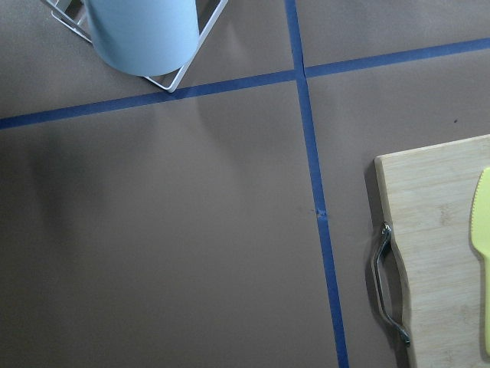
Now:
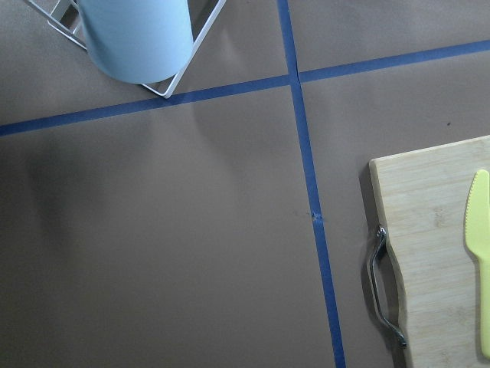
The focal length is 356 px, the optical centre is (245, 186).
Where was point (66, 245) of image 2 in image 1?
[69, 240]
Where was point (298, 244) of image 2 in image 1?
[302, 241]
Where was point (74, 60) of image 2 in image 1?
[78, 52]
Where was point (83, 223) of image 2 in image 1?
[86, 218]
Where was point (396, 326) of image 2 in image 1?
[400, 325]
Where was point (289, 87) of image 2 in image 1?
[294, 82]
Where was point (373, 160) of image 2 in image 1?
[378, 157]
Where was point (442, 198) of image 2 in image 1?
[448, 195]
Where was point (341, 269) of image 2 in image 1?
[345, 266]
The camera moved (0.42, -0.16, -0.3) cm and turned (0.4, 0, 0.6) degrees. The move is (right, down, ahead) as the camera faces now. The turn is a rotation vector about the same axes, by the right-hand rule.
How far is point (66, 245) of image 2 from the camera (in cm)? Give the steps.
In image 1: (69, 240)
Lens distortion: small
Without the rotation = (69, 240) rotated by (-0.4, 0, -0.6) degrees = (69, 244)
Disparity in x = 69 - 66 = 3 px, too small to triangulate
Depth ≈ 34.8 cm
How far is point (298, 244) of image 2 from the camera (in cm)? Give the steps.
In image 1: (302, 241)
Lens distortion: small
Without the rotation = (302, 241) rotated by (-0.4, 0, -0.6) degrees = (303, 243)
Disparity in x = 303 - 298 = 5 px, too small to triangulate
Depth ≈ 34.3 cm
